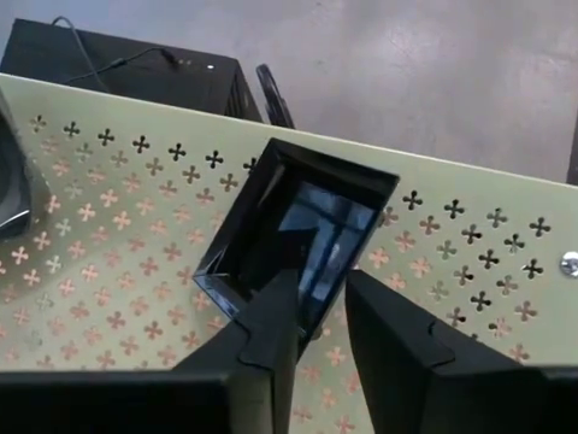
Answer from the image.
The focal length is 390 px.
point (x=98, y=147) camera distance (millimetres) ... 163
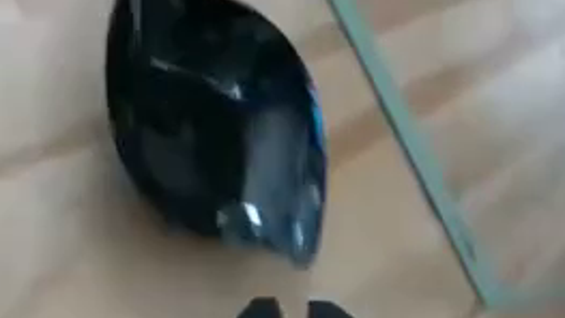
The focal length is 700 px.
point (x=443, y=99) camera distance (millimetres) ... 349
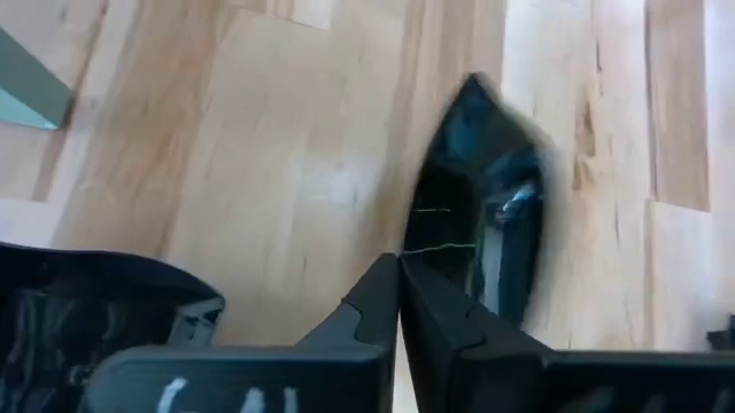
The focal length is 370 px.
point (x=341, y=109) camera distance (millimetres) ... 153
